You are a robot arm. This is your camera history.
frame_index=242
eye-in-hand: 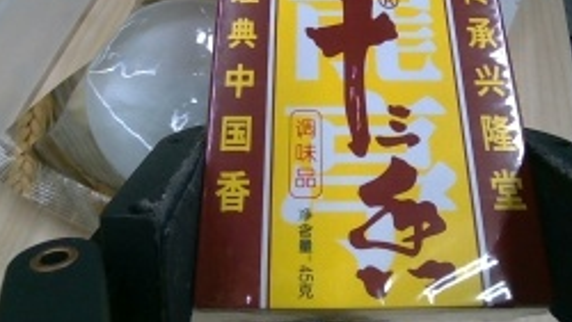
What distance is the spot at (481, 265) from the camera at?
About 3.2 in from the camera.

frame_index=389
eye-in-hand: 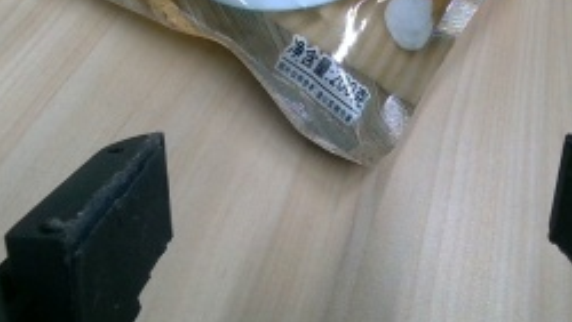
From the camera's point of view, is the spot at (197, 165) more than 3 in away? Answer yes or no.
Yes

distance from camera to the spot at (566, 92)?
The camera is 7.8 in from the spot at (566, 92).

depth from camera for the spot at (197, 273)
Its depth is about 5.7 in.

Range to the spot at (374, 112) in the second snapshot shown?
Depth: 6.6 in.

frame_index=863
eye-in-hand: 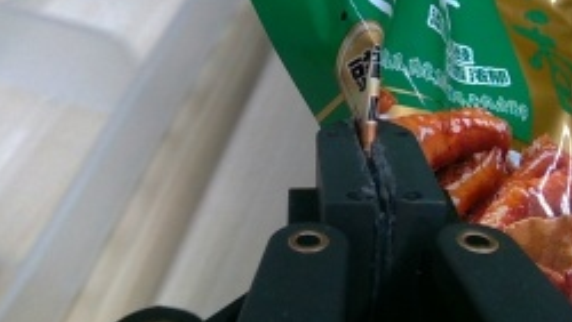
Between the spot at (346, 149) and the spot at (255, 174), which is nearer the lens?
The spot at (346, 149) is the nearer one.

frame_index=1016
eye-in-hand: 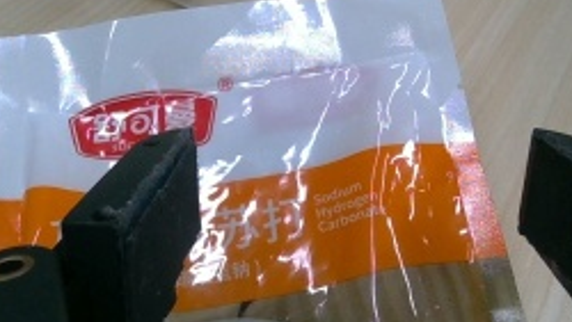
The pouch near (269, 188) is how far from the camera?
Approximately 6.0 in.

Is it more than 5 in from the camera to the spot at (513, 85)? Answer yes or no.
Yes

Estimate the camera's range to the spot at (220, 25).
It's 6.6 in away.

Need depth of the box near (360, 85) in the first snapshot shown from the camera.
Looks like 3.6 in.

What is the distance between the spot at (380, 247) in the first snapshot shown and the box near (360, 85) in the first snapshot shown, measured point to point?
That's roughly 1.2 in.

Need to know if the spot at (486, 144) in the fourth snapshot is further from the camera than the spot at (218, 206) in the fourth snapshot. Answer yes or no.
Yes

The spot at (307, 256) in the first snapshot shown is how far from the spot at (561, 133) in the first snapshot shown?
6.9 in

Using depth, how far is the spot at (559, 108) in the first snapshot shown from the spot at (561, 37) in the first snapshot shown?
It's about 1.9 in.

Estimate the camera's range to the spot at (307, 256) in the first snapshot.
It's 3.3 in away.

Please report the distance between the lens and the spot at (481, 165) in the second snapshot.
6.9 in, roughly.

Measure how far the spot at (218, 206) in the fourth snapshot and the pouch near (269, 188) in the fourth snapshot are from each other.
Best guess: 0.6 in.

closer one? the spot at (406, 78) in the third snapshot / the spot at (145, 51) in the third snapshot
The spot at (406, 78) in the third snapshot is closer to the camera.

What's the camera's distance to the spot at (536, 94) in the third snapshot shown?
About 5.3 in from the camera.

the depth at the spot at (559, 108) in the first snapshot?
Its depth is about 8.5 in.

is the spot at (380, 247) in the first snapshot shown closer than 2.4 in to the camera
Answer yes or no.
No

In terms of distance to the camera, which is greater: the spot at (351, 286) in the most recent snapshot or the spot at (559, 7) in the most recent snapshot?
The spot at (559, 7) in the most recent snapshot is the farther one.

